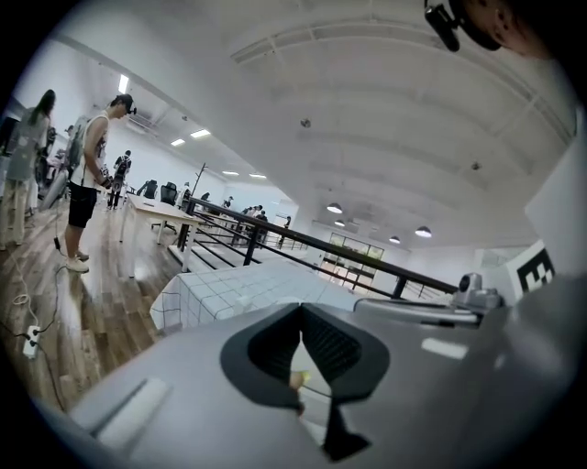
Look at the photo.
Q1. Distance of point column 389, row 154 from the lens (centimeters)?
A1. around 263.5 centimeters

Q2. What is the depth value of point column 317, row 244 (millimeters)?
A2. around 1079 millimeters

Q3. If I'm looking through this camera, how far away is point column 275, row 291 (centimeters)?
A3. around 53.3 centimeters

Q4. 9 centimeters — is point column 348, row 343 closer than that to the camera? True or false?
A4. true

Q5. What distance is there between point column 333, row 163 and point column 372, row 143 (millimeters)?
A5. around 1313 millimeters

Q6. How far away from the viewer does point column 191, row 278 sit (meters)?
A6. around 0.376 meters

